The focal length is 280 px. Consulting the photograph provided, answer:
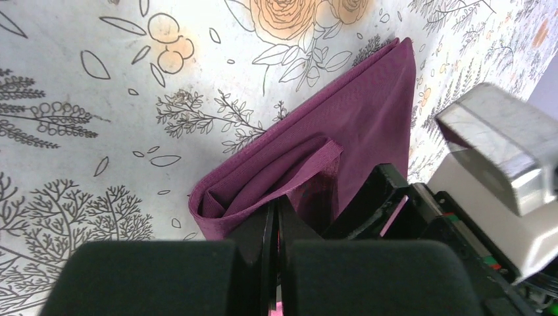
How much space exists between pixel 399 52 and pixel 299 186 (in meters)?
0.102

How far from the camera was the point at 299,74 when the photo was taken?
0.131m

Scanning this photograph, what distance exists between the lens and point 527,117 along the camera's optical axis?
0.096 m

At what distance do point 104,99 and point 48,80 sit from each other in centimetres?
1.4

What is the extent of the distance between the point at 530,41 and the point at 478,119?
0.426 m

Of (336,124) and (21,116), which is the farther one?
(336,124)

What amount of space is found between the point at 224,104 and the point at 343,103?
0.243 ft

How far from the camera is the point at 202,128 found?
0.362ft

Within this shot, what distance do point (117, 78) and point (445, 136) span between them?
0.128 meters

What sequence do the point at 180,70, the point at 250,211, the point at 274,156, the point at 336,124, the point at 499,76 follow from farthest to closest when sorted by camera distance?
1. the point at 499,76
2. the point at 336,124
3. the point at 274,156
4. the point at 250,211
5. the point at 180,70

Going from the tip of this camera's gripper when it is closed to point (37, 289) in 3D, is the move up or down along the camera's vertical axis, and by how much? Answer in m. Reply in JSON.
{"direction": "down", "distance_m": 0.025}

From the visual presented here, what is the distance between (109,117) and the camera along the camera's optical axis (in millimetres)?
86

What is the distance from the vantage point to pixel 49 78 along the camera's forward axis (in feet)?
0.240

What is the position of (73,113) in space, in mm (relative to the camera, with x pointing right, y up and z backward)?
(-59, 14, -80)

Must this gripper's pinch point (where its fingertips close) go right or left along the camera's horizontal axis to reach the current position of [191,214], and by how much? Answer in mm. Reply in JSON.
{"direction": "left", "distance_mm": 37}

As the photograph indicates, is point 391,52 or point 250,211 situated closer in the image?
point 250,211

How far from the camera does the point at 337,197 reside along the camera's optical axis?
18.5cm

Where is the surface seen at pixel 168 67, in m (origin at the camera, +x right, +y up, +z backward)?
(-0.036, 0.030, -0.091)

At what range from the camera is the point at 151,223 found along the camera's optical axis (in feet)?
0.373

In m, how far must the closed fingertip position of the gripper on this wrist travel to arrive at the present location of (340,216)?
0.048

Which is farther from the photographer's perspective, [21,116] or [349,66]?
[349,66]

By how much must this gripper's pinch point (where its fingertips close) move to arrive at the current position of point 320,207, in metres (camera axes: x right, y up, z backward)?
(0.028, -0.011, -0.031)

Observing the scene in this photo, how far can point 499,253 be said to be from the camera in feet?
0.398

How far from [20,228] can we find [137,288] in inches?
3.21

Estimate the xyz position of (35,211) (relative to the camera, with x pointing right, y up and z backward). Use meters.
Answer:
(-0.074, -0.015, -0.084)

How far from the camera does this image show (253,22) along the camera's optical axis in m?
0.104

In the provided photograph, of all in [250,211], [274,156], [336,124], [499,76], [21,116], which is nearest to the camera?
[21,116]
